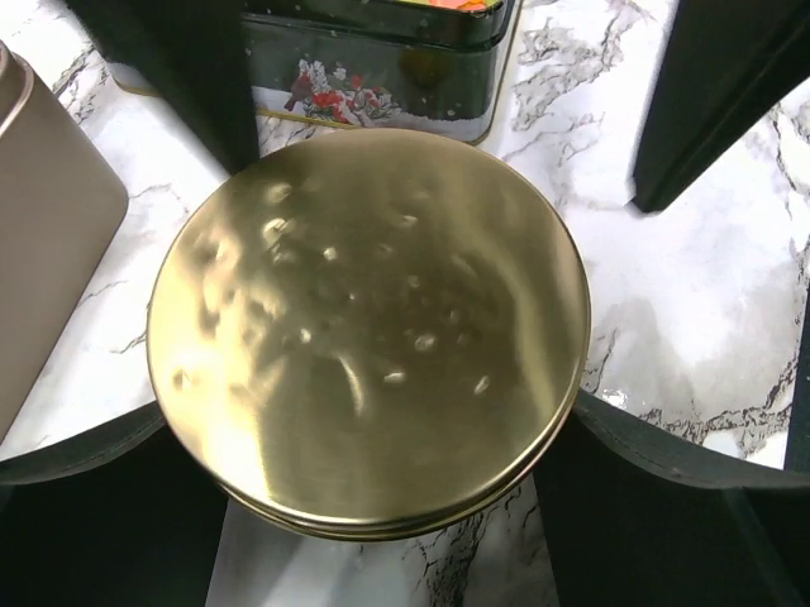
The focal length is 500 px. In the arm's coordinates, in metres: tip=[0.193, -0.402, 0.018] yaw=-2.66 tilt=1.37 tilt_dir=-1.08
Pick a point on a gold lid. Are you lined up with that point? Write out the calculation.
Gold lid: pixel (370, 312)
Going straight down, the gripper lands at: (387, 371)
Offset right in the image ≈ 0.001 m
Offset up in the image ≈ -0.013 m (measured parallel to the ground, though from here the point appears above the landing spot)
Image right, in the arm's axes = (cos(yaw), sin(yaw)) = (cos(-2.66), sin(-2.66)) = (-0.886, -0.463)
Image up, in the arm's axes = (-sin(yaw), cos(yaw)) = (0.463, -0.886)
Move = offset right × image right + offset up × image up = 0.001 × (-0.886, -0.463) + (-0.013) × (0.463, -0.886) = (-0.007, 0.011) m
New position = tip + move = (0.193, -0.402) + (-0.007, 0.011) = (0.186, -0.391) m
Length of the move = √((-0.007)² + 0.011²) = 0.013 m
Lined up (within 0.02 m)? 0.013 < 0.02, so yes
